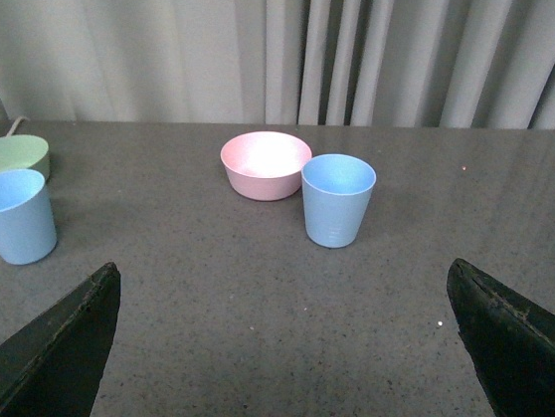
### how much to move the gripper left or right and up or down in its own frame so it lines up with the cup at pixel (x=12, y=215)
It's 9.5 in left and 5.9 in down in the gripper's frame.

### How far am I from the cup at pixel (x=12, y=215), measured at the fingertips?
About 14.6 in from the cup at pixel (x=12, y=215).

